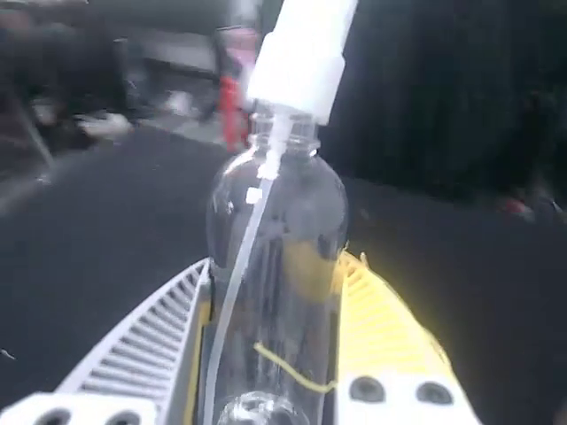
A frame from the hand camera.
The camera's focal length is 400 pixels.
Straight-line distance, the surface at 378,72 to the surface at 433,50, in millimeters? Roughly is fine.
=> Approx. 72mm.
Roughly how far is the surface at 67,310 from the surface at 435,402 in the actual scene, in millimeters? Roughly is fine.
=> Approx. 327mm.
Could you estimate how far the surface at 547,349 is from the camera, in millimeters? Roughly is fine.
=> Approx. 293mm.
